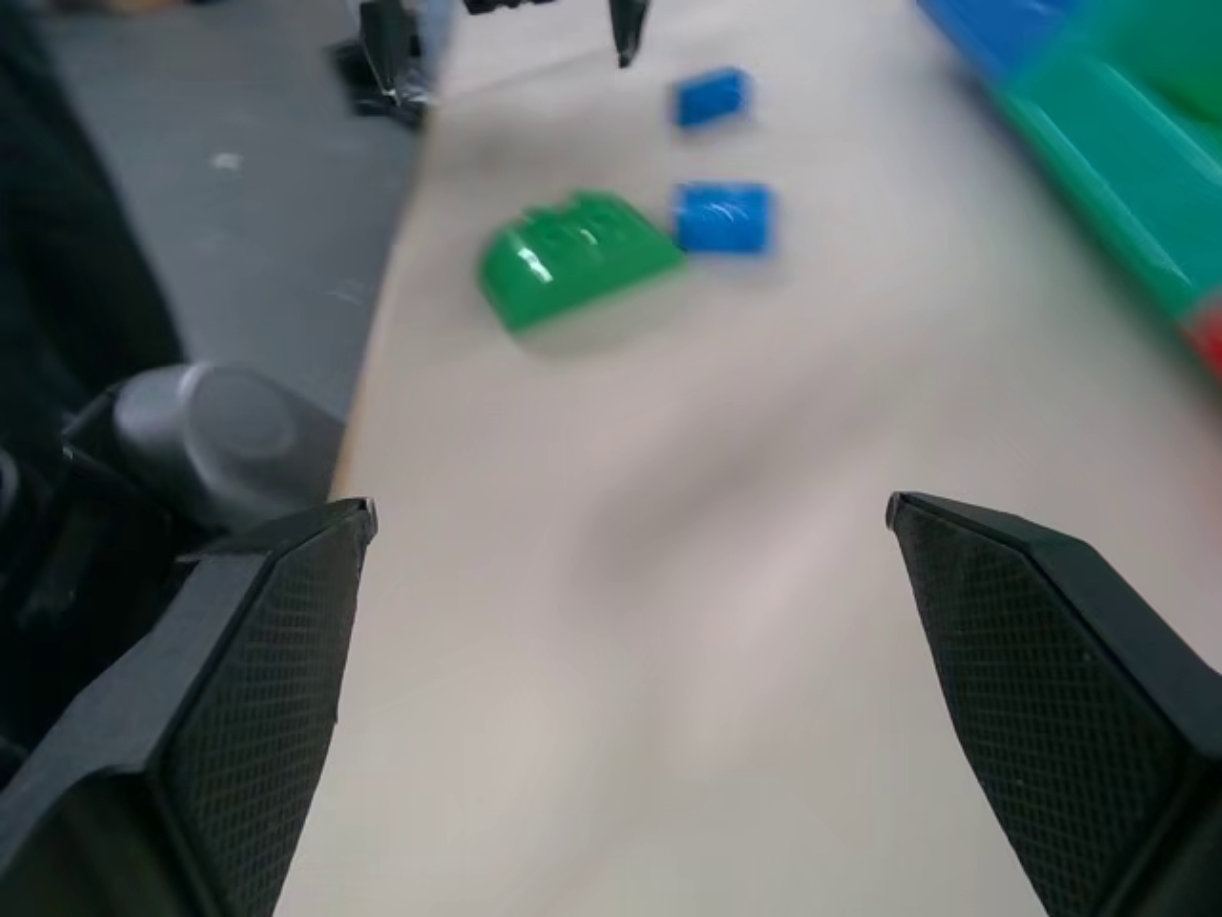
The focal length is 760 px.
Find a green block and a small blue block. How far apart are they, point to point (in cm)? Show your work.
Green block: pixel (558, 258), depth ≈ 23.6 cm
Small blue block: pixel (718, 218), depth ≈ 25.0 cm
Offset across the image ≈ 5.5 cm
Depth offset = 25.0 - 23.6 = 1.4 cm
Total distance = √(offset across the image² + depth offset²) = √(5.5² + 1.4²) = 5.7 cm
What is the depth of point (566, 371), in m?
0.23
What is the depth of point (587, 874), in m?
0.14
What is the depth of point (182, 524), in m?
0.37
